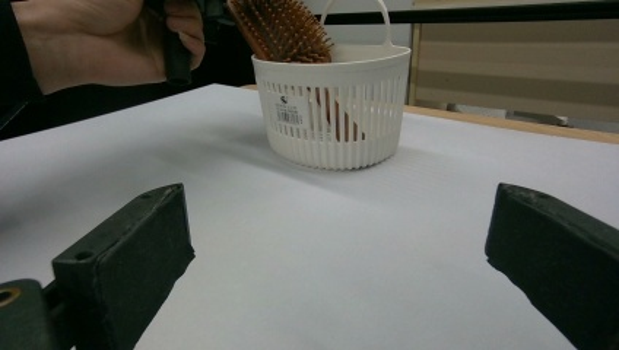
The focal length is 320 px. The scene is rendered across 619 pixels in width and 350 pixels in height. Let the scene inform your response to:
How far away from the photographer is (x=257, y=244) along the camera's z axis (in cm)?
22.3

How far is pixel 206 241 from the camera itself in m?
0.229

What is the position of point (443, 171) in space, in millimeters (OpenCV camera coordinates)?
(125, -3, 295)

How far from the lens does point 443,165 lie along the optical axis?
306mm

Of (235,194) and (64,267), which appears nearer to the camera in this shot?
(64,267)

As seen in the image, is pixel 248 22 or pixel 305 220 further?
pixel 248 22

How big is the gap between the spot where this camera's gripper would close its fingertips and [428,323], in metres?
0.099

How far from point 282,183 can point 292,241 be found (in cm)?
8.5

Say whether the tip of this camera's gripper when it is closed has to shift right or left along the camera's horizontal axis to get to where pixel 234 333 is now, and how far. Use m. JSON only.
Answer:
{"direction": "left", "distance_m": 0.047}

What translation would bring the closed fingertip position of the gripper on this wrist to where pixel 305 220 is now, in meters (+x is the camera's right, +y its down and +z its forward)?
(-0.011, 0.029, 0.131)

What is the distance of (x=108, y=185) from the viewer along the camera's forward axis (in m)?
0.314

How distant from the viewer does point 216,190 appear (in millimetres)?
292

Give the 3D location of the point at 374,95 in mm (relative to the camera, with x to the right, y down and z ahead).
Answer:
(56, -68, 273)

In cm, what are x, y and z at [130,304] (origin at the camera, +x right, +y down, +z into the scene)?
(-3.6, 2.6, 6.4)

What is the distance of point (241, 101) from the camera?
556 mm

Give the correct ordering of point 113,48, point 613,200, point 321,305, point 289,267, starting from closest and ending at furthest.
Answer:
1. point 321,305
2. point 289,267
3. point 613,200
4. point 113,48

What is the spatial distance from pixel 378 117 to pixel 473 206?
0.355 feet

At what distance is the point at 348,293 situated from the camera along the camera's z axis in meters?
0.180

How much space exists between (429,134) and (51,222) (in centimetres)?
38.4

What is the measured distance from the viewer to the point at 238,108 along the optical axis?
521 millimetres

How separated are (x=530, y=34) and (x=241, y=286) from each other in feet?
4.489

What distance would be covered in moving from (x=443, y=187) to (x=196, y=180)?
229 mm

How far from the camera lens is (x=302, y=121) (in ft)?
0.941

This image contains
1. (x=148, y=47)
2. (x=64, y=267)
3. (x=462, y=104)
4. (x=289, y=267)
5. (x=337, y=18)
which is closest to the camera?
(x=64, y=267)

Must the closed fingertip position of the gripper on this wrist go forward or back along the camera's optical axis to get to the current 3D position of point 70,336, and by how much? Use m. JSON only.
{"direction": "back", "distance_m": 0.055}

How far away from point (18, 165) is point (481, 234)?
49.2 centimetres

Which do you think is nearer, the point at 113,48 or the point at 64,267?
the point at 64,267
